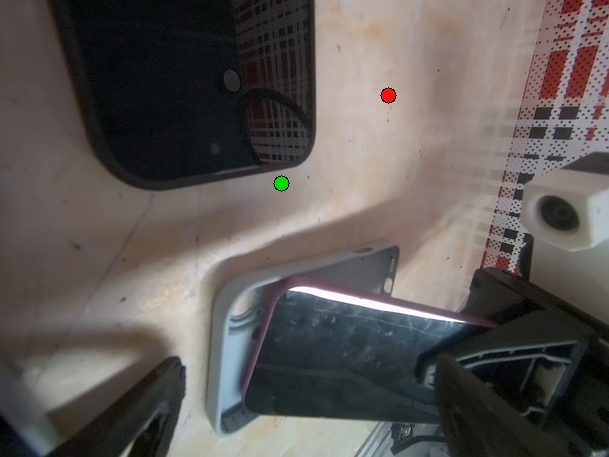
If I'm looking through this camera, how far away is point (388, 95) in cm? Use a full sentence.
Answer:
The z-distance from the camera to point (388, 95) is 15.4 centimetres.
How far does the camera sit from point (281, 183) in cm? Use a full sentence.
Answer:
Point (281, 183) has a depth from the camera of 11.5 centimetres.
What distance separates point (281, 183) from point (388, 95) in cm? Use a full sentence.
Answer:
As the crow flies, point (281, 183) to point (388, 95) is 9.2 centimetres.
